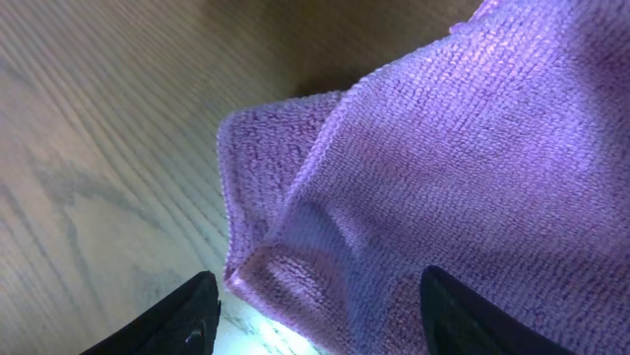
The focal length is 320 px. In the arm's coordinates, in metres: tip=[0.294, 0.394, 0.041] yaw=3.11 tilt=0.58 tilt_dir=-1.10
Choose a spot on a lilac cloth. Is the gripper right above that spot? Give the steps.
Lilac cloth: at (451, 168)
Where the gripper would land: (318, 286)
Offset right in the image ≈ 0.042 m
Offset up in the image ≈ 0.039 m
Image right, in the arm's axes = (cos(yaw), sin(yaw)) = (cos(3.11), sin(3.11)) = (-1.000, 0.032)
Image up, in the arm's axes = (-sin(yaw), cos(yaw)) = (-0.032, -1.000)
Move = offset right × image right + offset up × image up = 0.042 × (-1.000, 0.032) + 0.039 × (-0.032, -1.000) = (-0.043, -0.038) m
Goal = tip + move = (0.294, 0.394) + (-0.043, -0.038) = (0.251, 0.356) m
Length of the move = √((-0.043)² + (-0.038)²) = 0.057 m
Lined up (within 0.02 m)? 0.057 ≥ 0.02, so no
